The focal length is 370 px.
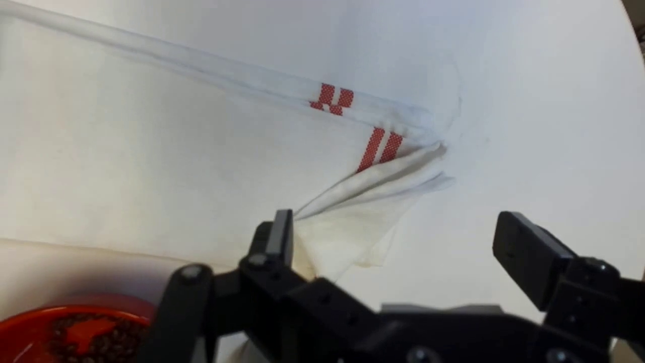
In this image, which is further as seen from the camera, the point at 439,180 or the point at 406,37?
the point at 439,180

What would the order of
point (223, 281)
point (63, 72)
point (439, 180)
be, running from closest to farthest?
point (223, 281) < point (63, 72) < point (439, 180)

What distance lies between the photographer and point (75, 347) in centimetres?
30.8

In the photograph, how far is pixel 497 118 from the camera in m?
0.301

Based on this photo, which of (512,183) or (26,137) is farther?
(512,183)

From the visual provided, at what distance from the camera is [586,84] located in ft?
0.998

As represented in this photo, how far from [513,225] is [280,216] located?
0.306 ft

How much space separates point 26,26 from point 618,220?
1.666 feet

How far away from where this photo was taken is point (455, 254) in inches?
13.62

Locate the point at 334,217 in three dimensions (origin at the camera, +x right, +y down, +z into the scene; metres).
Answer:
(0.010, 0.030, 0.306)

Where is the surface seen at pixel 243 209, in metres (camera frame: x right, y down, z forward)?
(-0.062, 0.022, 0.289)

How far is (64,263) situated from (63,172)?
0.250 ft

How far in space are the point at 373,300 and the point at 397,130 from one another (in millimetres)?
164

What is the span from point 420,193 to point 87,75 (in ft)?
0.841

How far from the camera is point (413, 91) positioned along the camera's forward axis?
279 mm

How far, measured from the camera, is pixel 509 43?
0.279 m

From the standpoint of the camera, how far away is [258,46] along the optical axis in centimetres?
24.7

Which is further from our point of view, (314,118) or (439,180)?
(439,180)

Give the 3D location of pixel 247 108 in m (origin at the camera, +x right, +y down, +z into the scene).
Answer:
(-0.052, -0.051, 0.260)

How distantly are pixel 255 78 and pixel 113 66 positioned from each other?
3.52 inches

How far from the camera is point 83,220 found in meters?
0.270

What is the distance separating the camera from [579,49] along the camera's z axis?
0.292 meters

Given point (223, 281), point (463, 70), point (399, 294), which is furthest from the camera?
point (399, 294)
